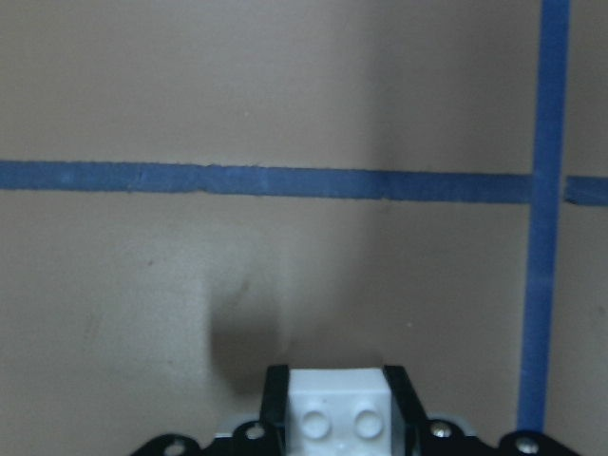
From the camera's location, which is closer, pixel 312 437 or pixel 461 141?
pixel 312 437

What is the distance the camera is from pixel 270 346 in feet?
0.574

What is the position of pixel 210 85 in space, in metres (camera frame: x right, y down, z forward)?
(-0.038, -0.055, 0.171)

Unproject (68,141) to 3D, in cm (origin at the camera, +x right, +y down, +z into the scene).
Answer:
(-9.4, -3.4, 17.2)

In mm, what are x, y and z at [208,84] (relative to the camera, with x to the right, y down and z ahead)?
(-39, -56, 171)

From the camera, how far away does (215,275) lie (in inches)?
6.87

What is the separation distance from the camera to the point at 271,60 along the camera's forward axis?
0.169 metres

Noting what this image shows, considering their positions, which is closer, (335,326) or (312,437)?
(312,437)

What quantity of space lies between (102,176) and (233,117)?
2.23 inches

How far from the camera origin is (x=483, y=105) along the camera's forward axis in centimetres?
16.8

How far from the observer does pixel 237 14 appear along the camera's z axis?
6.65 inches

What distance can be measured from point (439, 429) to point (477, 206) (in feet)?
0.294

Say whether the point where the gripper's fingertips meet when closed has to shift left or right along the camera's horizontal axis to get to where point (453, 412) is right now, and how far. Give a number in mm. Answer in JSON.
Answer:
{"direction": "right", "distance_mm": 46}

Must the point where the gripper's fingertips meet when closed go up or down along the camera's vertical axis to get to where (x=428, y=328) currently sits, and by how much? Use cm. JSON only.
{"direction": "up", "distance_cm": 1.9}

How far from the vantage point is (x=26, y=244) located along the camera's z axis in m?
0.174

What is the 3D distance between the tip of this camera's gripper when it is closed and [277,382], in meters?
0.029

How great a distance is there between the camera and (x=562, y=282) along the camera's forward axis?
0.561 ft

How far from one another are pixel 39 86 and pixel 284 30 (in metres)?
0.098

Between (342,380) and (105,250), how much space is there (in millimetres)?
105

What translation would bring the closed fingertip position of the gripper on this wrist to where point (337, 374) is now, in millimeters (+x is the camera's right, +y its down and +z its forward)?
(-2, -9, -12)

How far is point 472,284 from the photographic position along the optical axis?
0.562ft

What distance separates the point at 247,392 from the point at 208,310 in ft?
0.120

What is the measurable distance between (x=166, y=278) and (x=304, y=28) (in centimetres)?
11.1

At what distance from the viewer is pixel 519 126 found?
16.8 cm
